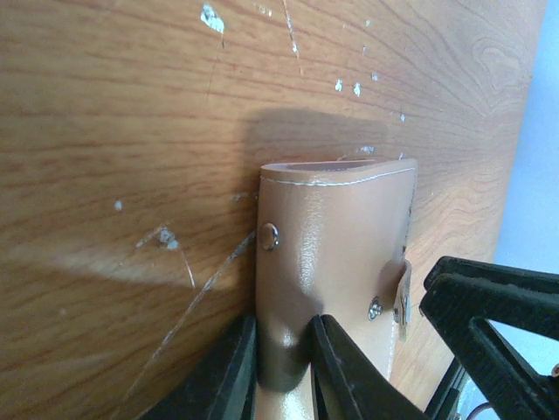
[request] Tell me the distance from the viewpoint to the surface at x=500, y=173. Answer in cm. Reply in plain English.
[reply] The camera is 40.8 cm from the surface at x=500, y=173.
[request] Tell me by how much the surface at x=530, y=400 is farther from the camera than the surface at x=179, y=270. Answer in cm. Reply in plain English.
[reply] 2.3 cm more distance.
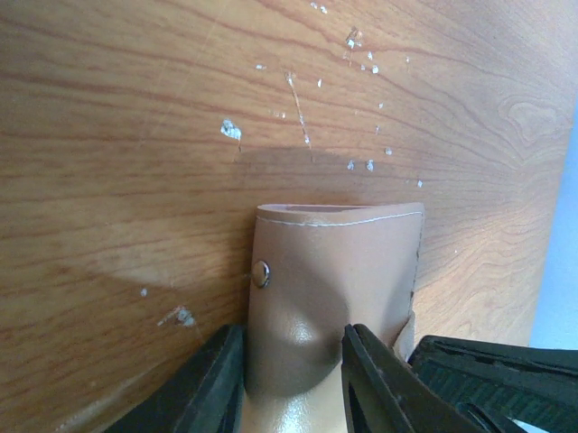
[request] Tell me the distance from the viewpoint to the surface at x=245, y=258. Answer in cm. Reply in plain English.
[reply] The camera is 9.6 cm from the surface at x=245, y=258.
[request] Tell me by how much the surface at x=442, y=204 is farther from the camera than the surface at x=33, y=229. Answer in cm. Reply in plain English.
[reply] 12.8 cm more distance.
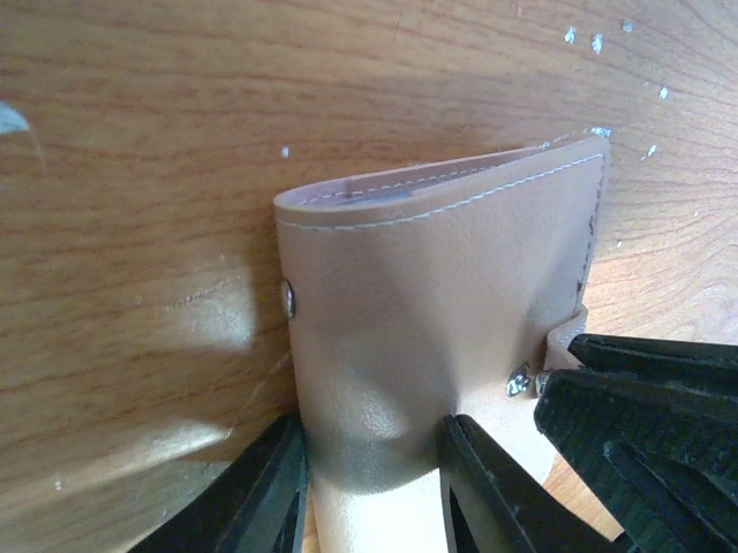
[request] Tell me the distance from the viewpoint to the surface at x=585, y=230. Answer in cm. Reply in plain English.
[reply] The camera is 10.4 cm from the surface at x=585, y=230.
